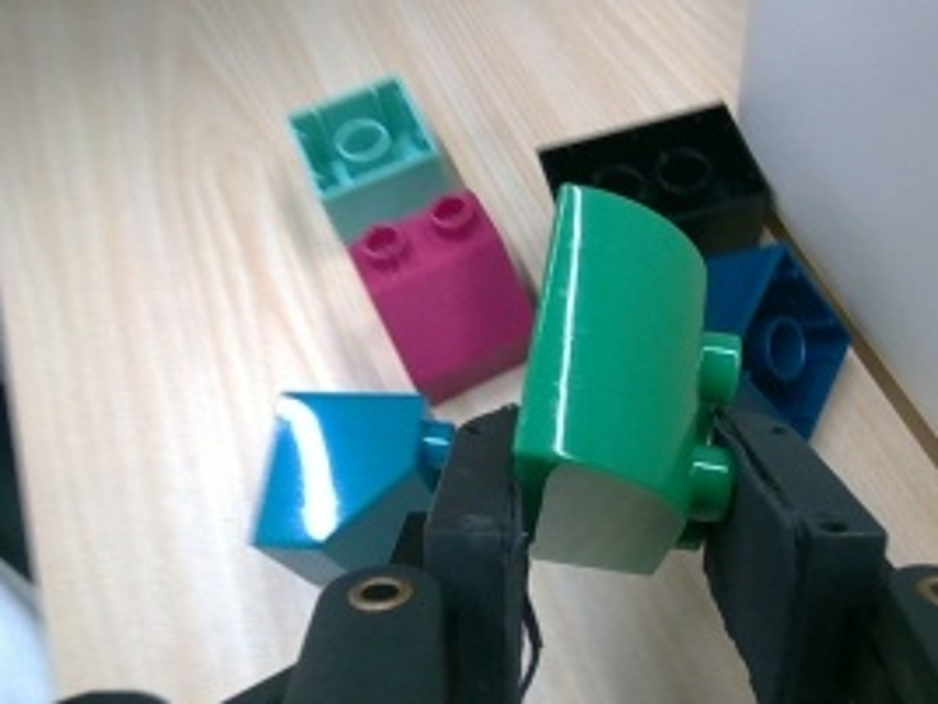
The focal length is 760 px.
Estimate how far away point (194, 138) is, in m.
0.229
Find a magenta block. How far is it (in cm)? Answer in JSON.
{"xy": [432, 257], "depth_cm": 16.6}
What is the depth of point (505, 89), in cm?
22.7
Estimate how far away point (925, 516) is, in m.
0.162
